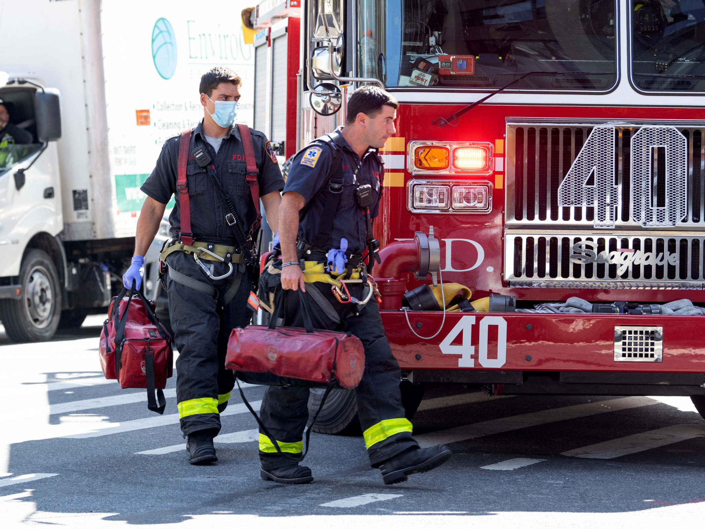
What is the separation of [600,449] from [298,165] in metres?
3.19

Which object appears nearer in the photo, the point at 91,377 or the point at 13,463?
the point at 13,463

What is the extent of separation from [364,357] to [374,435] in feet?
1.28

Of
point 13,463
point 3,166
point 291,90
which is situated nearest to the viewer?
point 13,463

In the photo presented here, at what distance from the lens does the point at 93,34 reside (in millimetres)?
24073

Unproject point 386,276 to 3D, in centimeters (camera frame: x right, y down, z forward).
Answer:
(18, 6, 1145)

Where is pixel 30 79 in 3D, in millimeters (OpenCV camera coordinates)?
(-3526, -2023, 23681)

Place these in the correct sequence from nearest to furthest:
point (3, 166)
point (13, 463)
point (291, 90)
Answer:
point (13, 463) → point (291, 90) → point (3, 166)

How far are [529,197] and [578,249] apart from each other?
0.39 meters

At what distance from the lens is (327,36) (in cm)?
1266

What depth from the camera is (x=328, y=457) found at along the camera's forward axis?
12.0 meters

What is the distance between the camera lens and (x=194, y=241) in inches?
470

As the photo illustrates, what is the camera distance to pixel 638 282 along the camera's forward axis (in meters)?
11.9

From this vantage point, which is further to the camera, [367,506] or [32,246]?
[32,246]

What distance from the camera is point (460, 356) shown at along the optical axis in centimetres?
1103

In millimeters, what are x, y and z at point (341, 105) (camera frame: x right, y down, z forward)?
(-64, -915, 12461)

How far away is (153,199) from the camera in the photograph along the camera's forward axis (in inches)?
475

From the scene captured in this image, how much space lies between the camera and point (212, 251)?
1188 cm

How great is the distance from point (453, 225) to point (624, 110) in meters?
1.16

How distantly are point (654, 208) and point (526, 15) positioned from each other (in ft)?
4.43

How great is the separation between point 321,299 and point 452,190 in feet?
5.21

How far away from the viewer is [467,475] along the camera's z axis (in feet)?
36.6

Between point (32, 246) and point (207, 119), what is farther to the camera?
point (32, 246)
